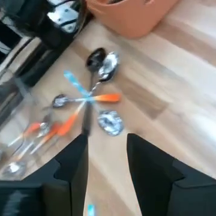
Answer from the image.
The distance separating the thin spoon handle at x=89, y=206 from the fingertips is 28 cm.
